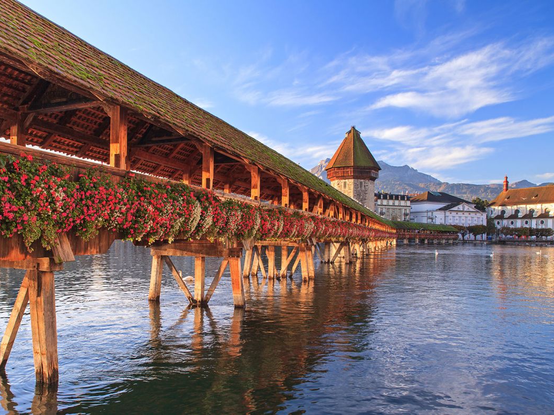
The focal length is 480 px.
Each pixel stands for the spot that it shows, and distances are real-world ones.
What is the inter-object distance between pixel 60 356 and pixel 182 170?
29.5 feet

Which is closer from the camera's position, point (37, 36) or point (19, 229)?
point (19, 229)

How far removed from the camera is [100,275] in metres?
29.0

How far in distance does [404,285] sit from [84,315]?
1850 cm

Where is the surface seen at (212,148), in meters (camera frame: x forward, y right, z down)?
(13.08, -1.77, -1.61)

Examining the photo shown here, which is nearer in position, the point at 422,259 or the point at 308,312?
the point at 308,312

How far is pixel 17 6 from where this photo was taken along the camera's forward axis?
9799 mm

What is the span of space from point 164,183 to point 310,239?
16.1m

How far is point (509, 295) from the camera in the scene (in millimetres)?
24634

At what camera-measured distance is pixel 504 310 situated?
19613 mm

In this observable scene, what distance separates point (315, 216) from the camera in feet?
73.3

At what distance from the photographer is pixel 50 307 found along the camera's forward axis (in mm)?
8098

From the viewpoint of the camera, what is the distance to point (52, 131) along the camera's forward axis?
1216cm

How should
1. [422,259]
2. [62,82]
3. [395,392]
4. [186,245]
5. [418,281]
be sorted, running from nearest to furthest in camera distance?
[62,82] → [395,392] → [186,245] → [418,281] → [422,259]

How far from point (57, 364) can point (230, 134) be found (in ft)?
33.2

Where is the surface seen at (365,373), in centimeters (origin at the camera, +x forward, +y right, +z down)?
(1088, 199, 373)

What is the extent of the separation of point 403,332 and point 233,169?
10027 mm

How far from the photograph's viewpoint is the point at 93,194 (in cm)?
797

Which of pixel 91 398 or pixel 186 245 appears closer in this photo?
pixel 91 398

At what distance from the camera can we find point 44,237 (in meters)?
7.39

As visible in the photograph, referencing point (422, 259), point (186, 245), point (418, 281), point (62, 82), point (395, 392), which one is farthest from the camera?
point (422, 259)

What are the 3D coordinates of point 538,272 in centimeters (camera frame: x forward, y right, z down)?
(3966, 2110, 526)

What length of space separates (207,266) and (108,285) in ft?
45.8
